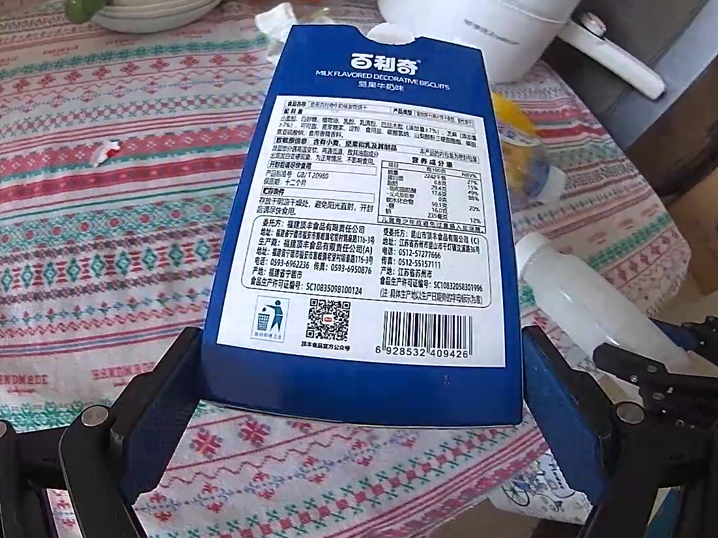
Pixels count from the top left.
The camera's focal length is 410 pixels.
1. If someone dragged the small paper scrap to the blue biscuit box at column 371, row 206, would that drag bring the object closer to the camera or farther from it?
closer
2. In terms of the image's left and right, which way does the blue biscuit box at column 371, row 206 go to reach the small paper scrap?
left
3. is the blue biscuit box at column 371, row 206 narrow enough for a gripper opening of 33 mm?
no
